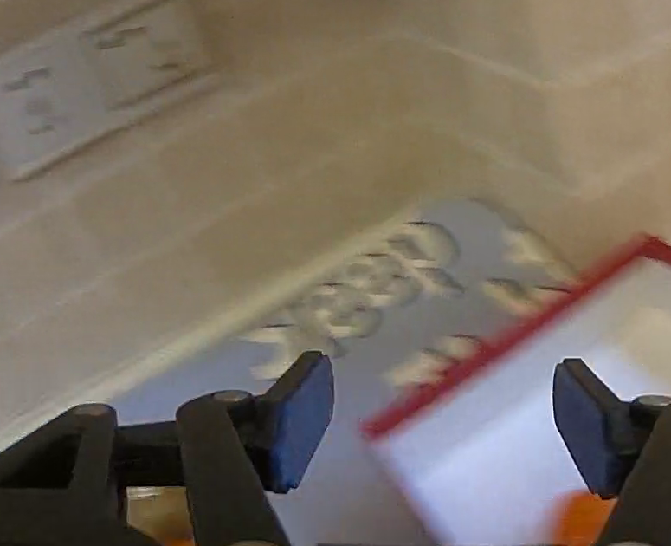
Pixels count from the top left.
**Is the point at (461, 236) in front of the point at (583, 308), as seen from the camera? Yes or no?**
no

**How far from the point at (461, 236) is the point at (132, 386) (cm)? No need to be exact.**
Around 30 cm, point to point.

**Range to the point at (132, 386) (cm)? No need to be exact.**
The point at (132, 386) sits about 53 cm away.

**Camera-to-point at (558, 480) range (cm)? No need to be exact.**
Somewhere near 36 cm.

